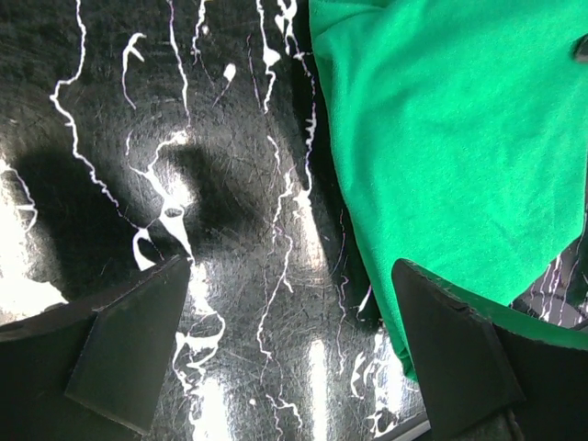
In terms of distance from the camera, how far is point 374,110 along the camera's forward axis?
165 millimetres

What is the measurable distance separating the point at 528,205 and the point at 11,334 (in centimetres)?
26.6

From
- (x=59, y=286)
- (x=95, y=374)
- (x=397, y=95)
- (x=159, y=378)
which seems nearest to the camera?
(x=95, y=374)

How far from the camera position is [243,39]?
6.07 inches

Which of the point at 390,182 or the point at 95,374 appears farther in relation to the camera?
the point at 390,182

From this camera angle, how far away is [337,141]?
0.533 ft

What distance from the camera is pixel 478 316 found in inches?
3.49

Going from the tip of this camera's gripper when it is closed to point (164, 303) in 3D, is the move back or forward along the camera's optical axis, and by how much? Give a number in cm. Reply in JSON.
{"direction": "back", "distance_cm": 2.7}

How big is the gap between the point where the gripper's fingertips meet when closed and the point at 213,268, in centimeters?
4.5

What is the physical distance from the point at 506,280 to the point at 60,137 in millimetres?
261

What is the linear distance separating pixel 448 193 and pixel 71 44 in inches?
7.26

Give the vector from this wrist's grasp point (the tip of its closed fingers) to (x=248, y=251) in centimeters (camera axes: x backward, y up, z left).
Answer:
(-3.1, 0.6, 2.2)

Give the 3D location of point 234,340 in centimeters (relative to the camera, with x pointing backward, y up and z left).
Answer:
(-18.9, -6.2, 3.2)

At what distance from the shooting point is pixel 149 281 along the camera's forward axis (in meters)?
0.111

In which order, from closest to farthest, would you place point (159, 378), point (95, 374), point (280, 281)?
point (95, 374)
point (159, 378)
point (280, 281)

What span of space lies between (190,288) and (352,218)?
86 mm

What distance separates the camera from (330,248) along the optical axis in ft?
0.674

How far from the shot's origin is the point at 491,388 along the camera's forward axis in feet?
0.260

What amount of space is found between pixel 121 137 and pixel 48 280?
0.210 feet

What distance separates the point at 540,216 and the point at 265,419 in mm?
223

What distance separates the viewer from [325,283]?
21.0 centimetres

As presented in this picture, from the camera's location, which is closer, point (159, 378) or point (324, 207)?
point (159, 378)

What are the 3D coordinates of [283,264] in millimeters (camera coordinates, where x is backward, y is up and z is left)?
(-192, -22, 6)

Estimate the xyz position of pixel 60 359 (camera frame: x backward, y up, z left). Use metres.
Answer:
(-0.067, -0.026, 0.045)

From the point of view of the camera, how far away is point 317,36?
15.7 cm

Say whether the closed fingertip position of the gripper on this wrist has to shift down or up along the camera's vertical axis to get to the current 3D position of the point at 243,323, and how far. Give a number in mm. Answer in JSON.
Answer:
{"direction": "down", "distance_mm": 34}

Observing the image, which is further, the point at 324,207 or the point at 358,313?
the point at 358,313
